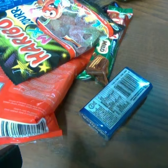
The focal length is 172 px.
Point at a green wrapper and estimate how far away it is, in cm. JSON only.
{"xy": [102, 56], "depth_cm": 20.5}
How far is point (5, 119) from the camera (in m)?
0.139
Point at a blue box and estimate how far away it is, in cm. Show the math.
Location: (116, 101)
Edge pixels: (92, 127), (140, 75)
Apparent size = sqrt((140 - 92)**2 + (127 - 75)**2) = 71 px
Physical size ~ 7.7 cm
Depth = focal length * physical size / apparent size = 172 * 7.7 / 71 = 18.7 cm
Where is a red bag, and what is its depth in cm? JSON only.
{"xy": [7, 104], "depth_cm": 14.5}
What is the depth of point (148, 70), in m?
0.223
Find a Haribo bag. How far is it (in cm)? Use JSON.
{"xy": [28, 37], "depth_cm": 19.7}
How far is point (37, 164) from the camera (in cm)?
16.6
